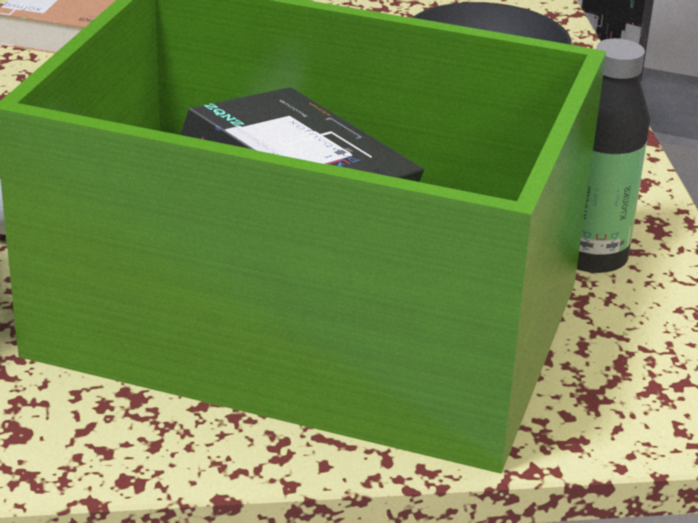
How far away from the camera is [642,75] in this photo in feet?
7.210

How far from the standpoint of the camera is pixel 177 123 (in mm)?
1057

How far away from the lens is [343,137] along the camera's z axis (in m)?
0.948

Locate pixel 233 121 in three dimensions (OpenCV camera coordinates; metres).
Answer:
(-0.067, -0.081, 0.914)

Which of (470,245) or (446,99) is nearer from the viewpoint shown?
(470,245)

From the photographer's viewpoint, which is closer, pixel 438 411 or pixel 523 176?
pixel 438 411

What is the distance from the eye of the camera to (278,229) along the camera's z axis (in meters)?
0.836

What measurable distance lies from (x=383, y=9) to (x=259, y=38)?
0.405 m

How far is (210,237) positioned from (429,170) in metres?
0.209

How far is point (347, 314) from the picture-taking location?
0.850 meters

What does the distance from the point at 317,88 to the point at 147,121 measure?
4.69 inches

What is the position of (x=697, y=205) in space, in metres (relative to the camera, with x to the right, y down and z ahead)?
(0.612, -0.098, 2.758)

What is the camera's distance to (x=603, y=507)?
2.896 feet

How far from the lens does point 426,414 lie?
869mm

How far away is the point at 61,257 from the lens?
89.5cm

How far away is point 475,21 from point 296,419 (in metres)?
0.530

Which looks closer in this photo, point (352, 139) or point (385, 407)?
point (385, 407)

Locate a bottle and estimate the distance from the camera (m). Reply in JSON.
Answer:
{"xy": [615, 160], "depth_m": 0.999}
